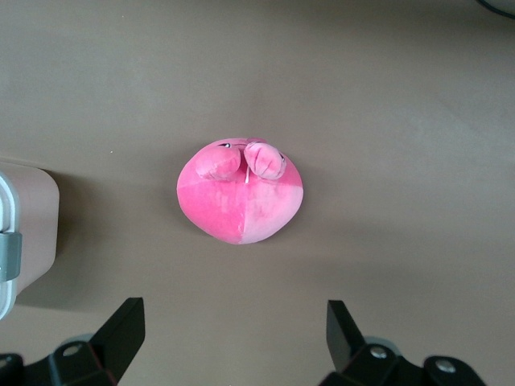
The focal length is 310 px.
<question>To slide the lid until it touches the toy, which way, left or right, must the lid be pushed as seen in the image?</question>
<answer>Right.</answer>
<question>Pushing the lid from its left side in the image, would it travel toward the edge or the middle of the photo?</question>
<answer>The middle.</answer>
